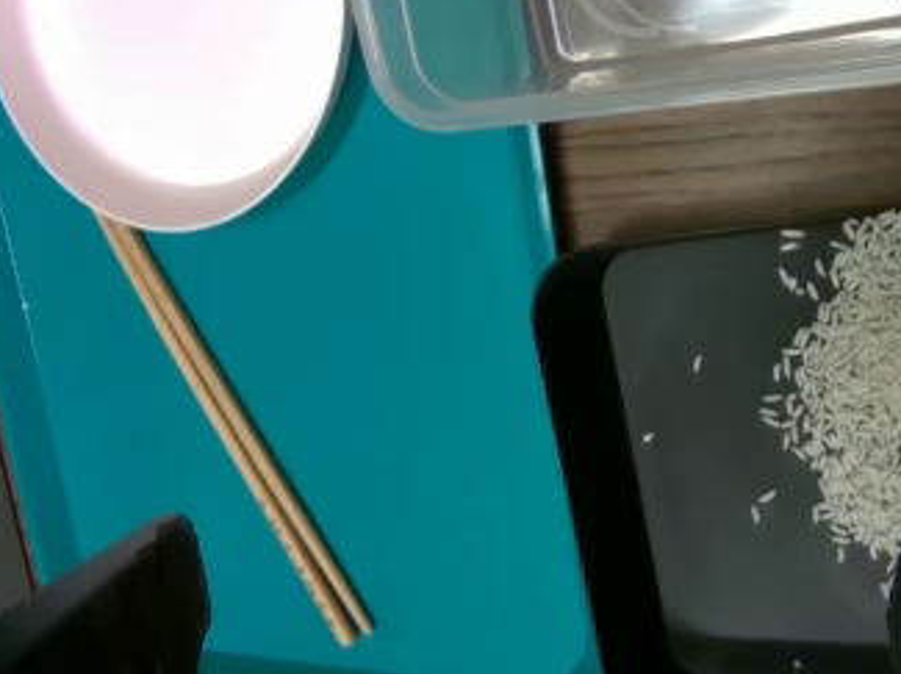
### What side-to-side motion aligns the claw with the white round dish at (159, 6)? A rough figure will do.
That's 160 millimeters left.

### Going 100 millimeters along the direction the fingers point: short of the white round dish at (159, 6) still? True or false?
True.

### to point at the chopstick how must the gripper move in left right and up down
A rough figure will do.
About 96 millimeters left and 227 millimeters down.

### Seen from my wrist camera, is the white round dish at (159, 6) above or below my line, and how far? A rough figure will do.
Approximately 4 millimeters up.

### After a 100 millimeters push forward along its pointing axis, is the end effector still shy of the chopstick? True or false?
True.

